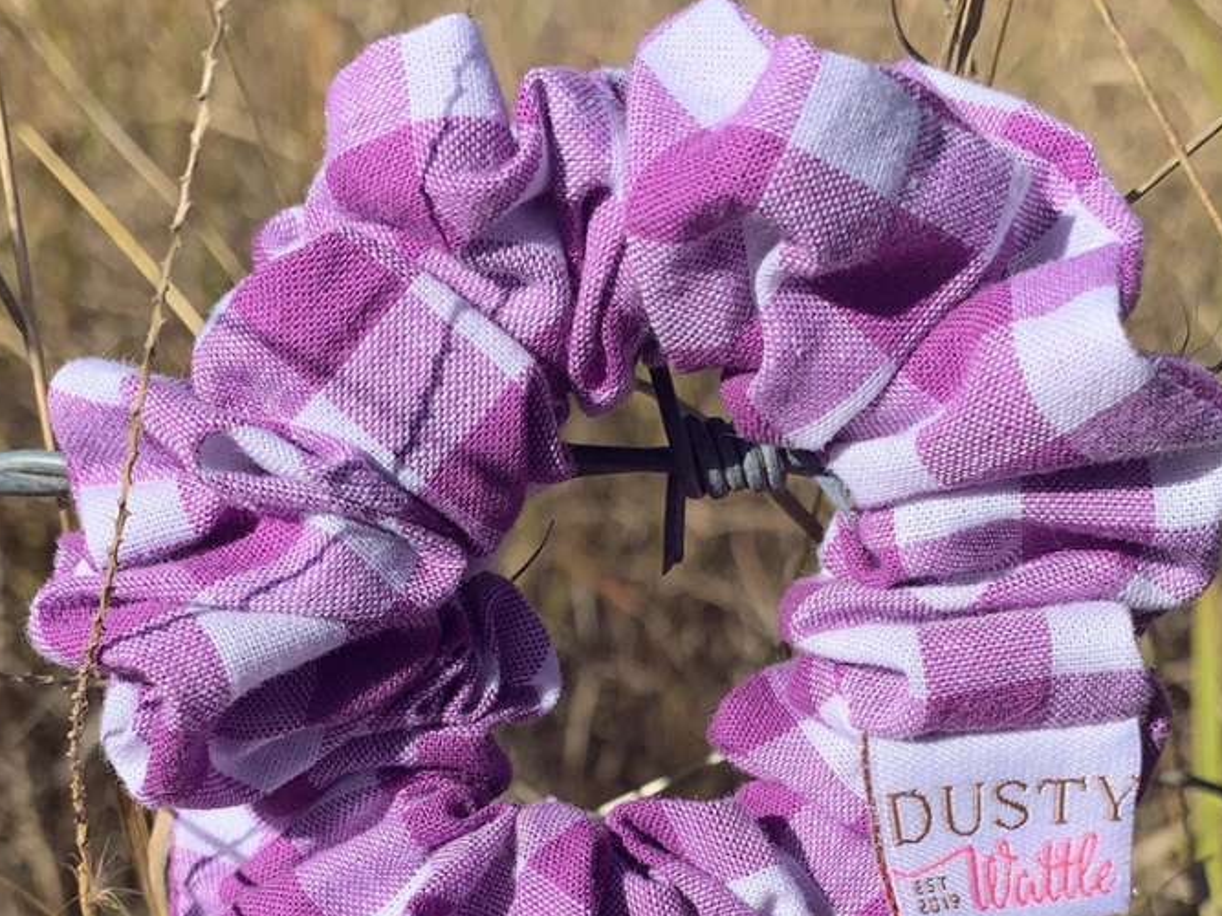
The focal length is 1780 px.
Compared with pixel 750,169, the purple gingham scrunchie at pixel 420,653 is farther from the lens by 2.3 cm.
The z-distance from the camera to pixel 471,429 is 15.9 cm.
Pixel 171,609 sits 16.0 cm from the camera.
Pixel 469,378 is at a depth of 15.8 cm.
